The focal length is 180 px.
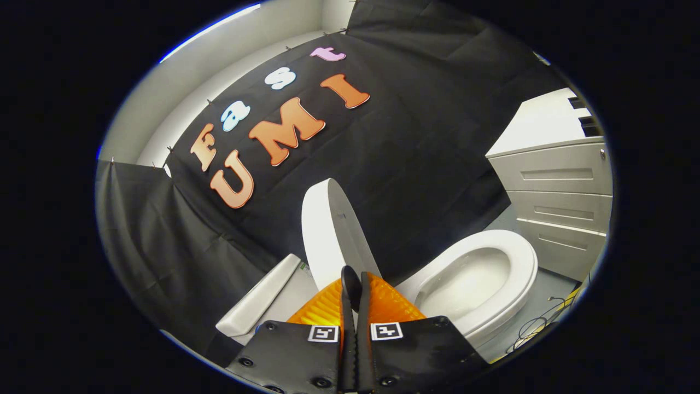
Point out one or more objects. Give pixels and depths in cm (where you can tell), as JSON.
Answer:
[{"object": "floor", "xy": [552, 287]}, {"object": "tank", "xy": [257, 301], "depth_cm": 27.9}, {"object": "toilet lid", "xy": [333, 235]}, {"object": "thin cable", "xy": [538, 323]}, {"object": "black cloth wall", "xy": [415, 153], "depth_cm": 94.5}]

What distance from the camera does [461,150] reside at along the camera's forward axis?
0.942 meters

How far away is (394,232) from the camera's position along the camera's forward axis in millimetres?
1002

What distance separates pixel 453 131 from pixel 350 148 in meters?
0.662

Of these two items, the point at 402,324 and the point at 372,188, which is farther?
the point at 372,188

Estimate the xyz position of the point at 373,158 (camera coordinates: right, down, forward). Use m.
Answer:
(0.094, -0.281, 0.940)

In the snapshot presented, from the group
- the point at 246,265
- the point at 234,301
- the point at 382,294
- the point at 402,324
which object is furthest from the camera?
the point at 246,265

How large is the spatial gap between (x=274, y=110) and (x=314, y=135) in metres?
0.351

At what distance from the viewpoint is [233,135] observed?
0.869 metres

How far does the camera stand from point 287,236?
98.1cm

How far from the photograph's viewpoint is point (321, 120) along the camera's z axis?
894 mm

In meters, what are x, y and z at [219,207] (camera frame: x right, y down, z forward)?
(-0.902, 0.021, 0.934)

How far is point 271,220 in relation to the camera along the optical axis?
3.149ft

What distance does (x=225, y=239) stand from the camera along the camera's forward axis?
3.253ft

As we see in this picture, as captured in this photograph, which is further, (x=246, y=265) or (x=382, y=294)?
(x=246, y=265)

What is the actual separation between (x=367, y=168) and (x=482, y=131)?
87.4 centimetres

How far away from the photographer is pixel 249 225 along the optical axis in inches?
37.77

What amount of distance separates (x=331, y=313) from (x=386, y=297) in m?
0.041
